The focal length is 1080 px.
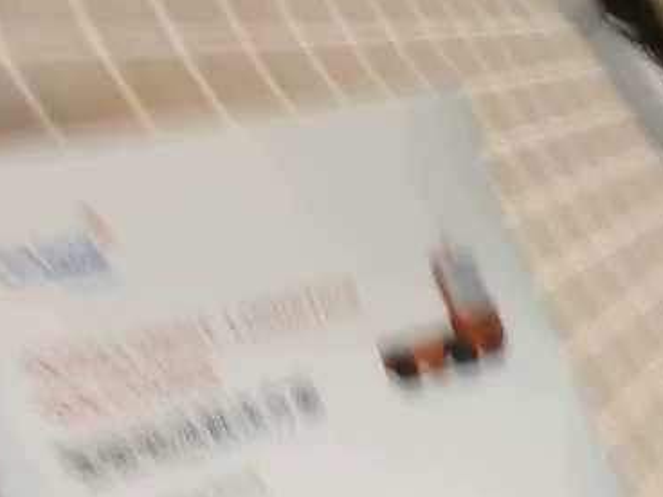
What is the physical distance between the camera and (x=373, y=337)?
1.686ft

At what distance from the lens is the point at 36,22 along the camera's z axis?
0.476m

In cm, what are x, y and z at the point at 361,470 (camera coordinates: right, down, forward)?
(1.2, 9.3, 44.8)

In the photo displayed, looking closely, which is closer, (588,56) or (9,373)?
(9,373)

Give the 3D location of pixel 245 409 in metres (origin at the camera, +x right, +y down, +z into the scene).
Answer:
(-0.034, 0.064, 0.426)

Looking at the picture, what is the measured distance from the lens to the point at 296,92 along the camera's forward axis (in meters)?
0.594

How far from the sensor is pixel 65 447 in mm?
362

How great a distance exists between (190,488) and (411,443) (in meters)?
0.131

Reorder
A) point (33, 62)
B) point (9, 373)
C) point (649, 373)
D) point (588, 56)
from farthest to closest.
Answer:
1. point (588, 56)
2. point (649, 373)
3. point (33, 62)
4. point (9, 373)

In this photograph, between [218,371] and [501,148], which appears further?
[501,148]

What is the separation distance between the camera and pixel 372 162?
1.989 feet

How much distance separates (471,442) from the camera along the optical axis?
0.511 m

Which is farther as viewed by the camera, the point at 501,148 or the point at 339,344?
the point at 501,148

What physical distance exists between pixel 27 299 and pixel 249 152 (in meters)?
0.172

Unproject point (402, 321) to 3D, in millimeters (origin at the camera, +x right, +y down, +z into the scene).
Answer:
(35, 36, 537)

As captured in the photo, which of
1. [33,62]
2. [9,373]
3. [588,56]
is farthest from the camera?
[588,56]

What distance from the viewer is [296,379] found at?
0.457 metres

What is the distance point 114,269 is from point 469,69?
0.400 m

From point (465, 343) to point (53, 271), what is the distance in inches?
9.30

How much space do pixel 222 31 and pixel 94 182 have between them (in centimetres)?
16.0

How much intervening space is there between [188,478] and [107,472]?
0.106 feet

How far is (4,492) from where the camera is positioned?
0.338 meters

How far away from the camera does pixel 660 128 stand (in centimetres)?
101.3
